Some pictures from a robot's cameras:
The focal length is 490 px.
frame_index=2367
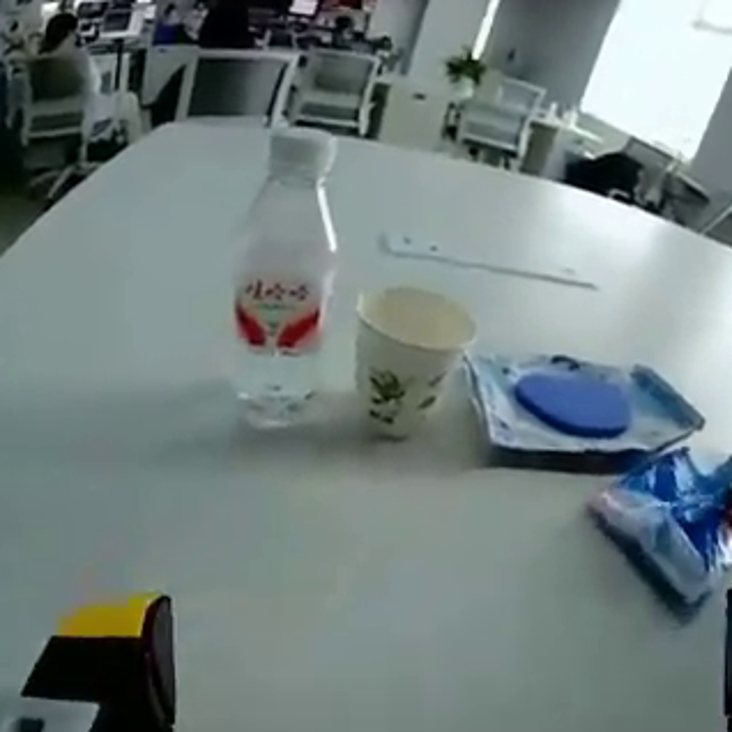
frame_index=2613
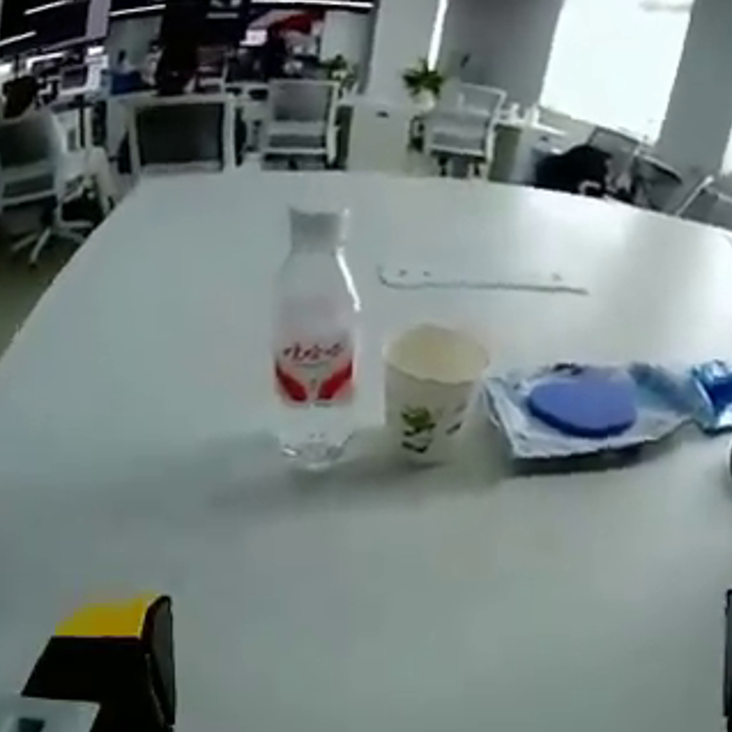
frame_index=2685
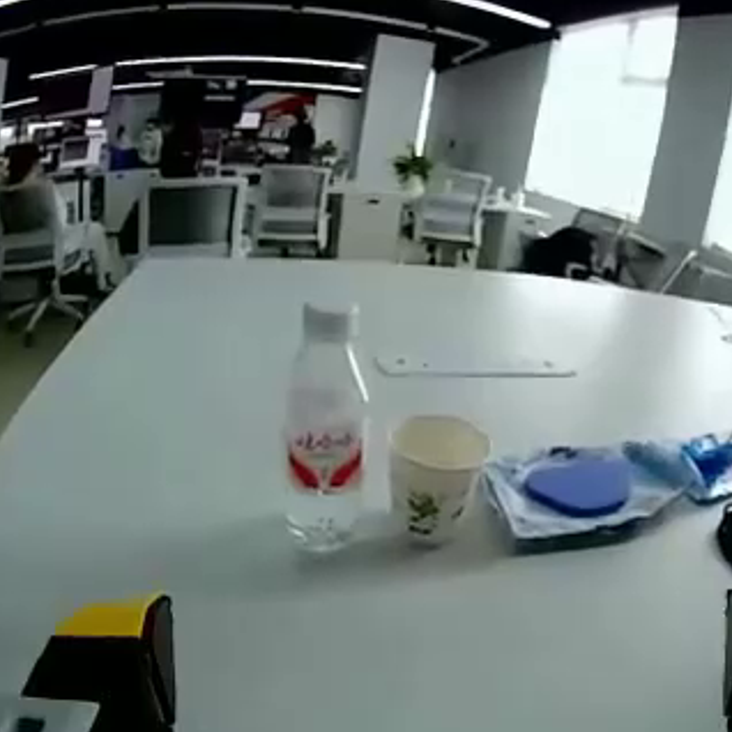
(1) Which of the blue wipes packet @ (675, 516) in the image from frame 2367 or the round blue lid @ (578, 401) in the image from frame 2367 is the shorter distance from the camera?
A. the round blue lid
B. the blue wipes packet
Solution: B. the blue wipes packet
